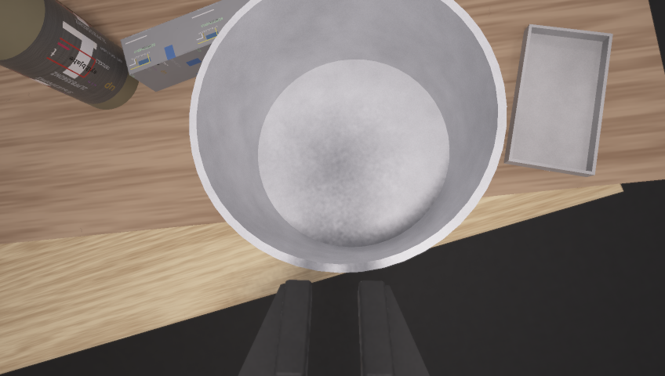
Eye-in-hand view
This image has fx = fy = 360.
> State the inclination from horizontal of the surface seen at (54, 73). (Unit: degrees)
90
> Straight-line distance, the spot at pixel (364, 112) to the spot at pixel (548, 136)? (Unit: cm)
14
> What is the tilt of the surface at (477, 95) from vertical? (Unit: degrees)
1
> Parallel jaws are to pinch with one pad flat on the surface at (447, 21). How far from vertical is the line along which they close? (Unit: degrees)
90
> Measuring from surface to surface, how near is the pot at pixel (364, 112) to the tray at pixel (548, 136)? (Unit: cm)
4
